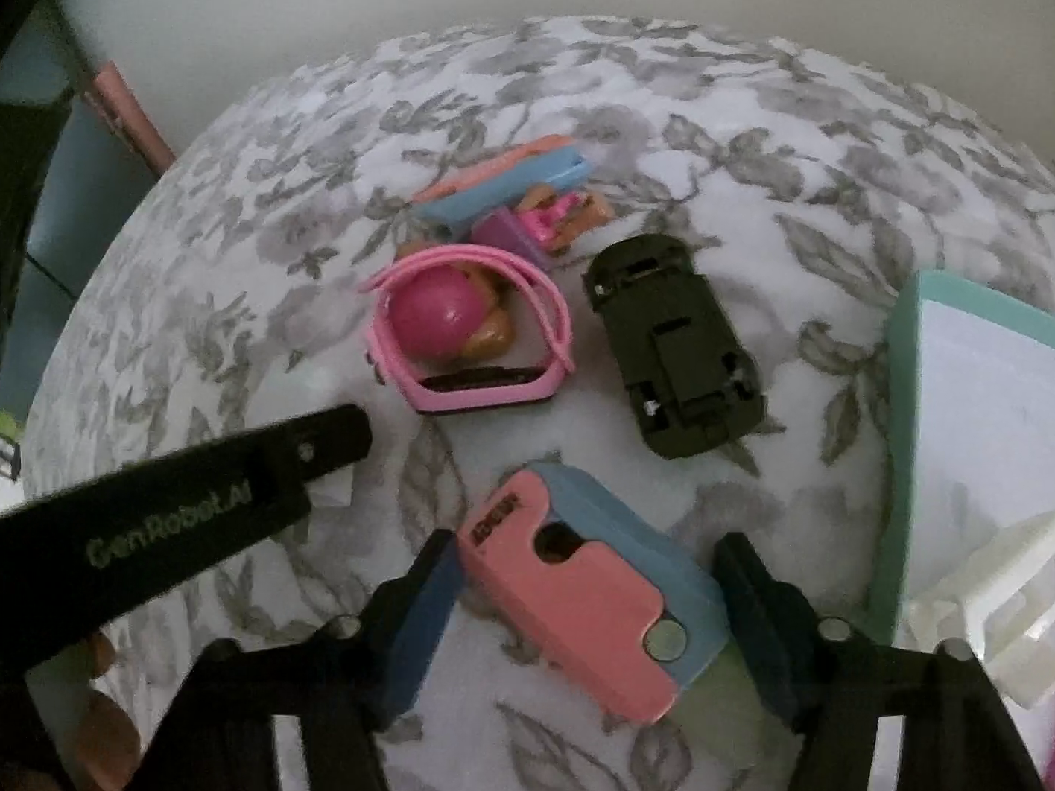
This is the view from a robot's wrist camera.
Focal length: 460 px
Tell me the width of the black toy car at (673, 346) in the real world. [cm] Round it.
Around 3 centimetres

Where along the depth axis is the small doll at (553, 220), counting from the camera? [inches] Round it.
Around 5 inches

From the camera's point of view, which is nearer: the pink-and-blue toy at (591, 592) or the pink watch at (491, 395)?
The pink-and-blue toy

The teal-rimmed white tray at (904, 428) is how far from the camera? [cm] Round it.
Around 11 centimetres

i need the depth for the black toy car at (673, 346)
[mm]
Around 122 millimetres

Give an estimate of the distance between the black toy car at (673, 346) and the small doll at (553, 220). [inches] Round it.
Around 2 inches

